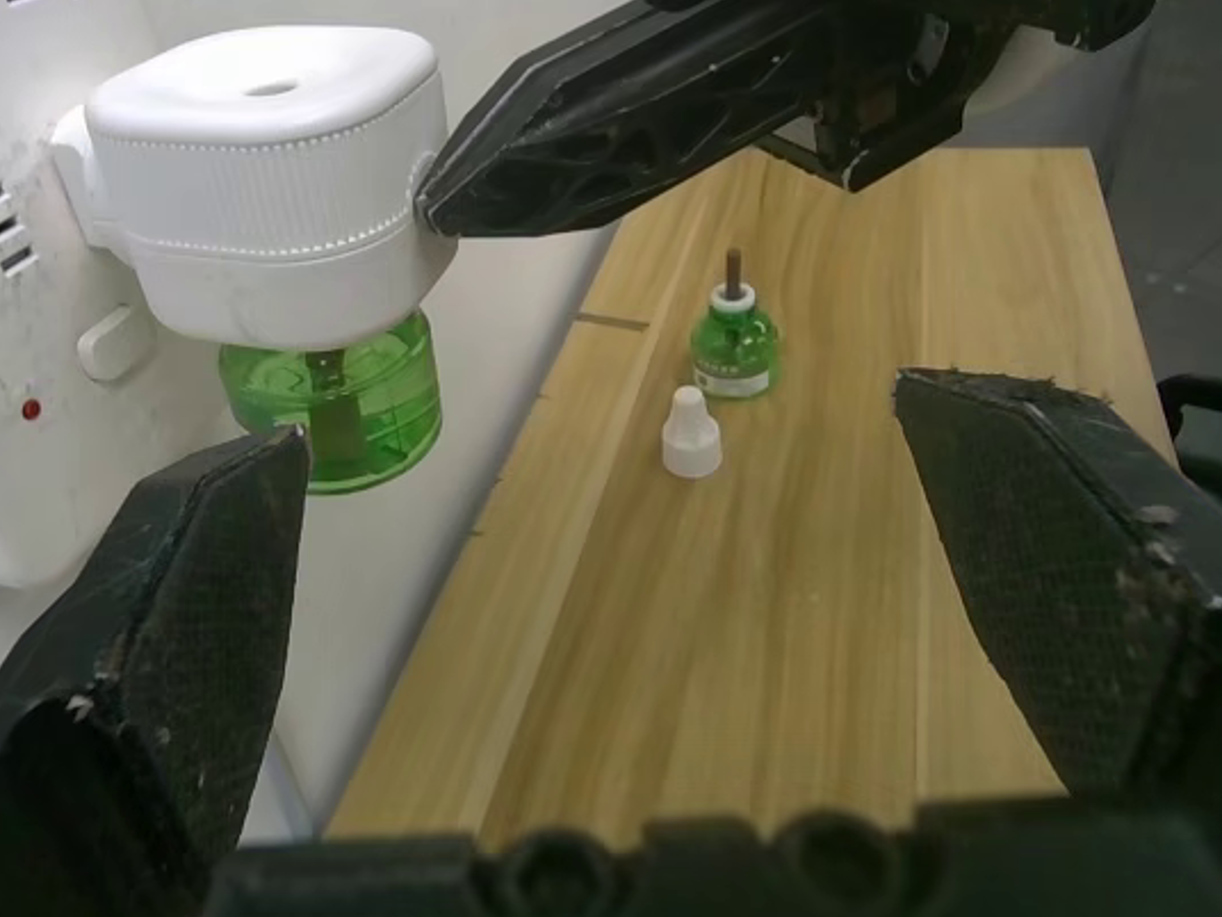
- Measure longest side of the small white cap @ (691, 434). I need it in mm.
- 42 mm
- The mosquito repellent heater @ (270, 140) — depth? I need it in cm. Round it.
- 13 cm
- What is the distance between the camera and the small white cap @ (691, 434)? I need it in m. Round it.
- 0.40 m
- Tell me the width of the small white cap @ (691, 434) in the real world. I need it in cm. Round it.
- 3 cm
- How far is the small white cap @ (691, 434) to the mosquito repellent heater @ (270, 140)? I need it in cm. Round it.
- 30 cm
